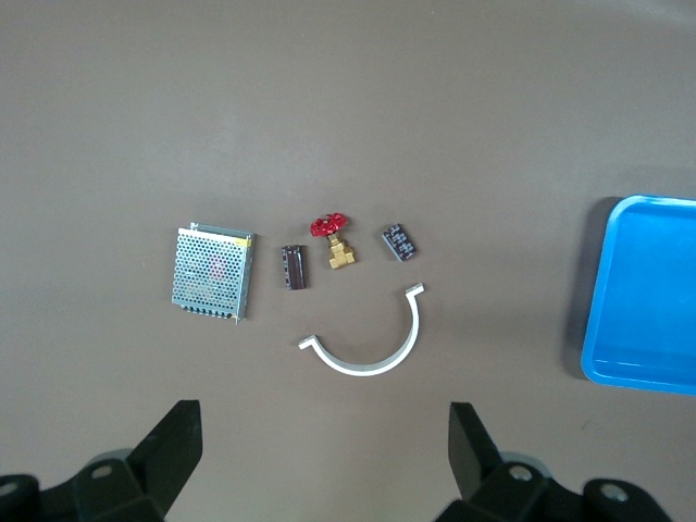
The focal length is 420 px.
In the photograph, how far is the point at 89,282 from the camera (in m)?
0.648

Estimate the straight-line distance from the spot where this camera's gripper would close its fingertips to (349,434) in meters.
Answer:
0.531

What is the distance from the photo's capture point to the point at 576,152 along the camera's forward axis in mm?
571

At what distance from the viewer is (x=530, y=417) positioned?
24.86 inches

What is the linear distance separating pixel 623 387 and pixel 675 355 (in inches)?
3.32

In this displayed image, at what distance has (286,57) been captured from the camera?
1.896 feet

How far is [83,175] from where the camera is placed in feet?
2.044

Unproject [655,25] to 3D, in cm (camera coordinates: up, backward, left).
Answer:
(31.0, -54.2, -39.2)

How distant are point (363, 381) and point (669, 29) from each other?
62.7 cm

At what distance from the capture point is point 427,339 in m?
0.624

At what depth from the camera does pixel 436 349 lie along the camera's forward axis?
62.5cm

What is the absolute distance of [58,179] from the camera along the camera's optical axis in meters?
0.627

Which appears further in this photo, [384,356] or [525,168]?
[384,356]

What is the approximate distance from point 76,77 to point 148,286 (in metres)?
0.317

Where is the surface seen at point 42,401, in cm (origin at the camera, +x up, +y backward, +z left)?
(-22.3, -68.4, 50.5)

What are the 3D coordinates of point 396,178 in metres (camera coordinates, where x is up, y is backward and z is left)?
(0.122, -0.593, -0.063)

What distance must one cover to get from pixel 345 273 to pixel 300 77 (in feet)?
0.921

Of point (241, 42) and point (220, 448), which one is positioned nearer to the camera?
point (241, 42)

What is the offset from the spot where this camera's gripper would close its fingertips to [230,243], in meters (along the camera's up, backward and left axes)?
(0.094, -0.421, 0.158)

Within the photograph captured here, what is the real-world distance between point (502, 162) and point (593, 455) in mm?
461

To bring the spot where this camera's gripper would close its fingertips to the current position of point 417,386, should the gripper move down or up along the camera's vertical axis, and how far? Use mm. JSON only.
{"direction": "down", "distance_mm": 121}

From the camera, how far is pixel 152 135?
607 mm

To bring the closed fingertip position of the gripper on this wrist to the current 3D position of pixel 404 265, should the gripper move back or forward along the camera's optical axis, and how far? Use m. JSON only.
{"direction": "forward", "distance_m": 0.446}

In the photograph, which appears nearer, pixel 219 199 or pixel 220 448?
pixel 219 199

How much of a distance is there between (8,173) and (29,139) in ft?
0.208
